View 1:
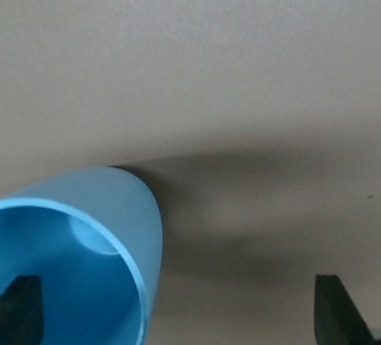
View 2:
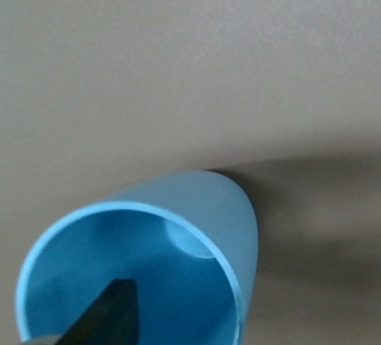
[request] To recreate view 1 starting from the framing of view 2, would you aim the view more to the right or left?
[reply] right
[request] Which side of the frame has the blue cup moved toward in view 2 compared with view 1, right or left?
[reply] right
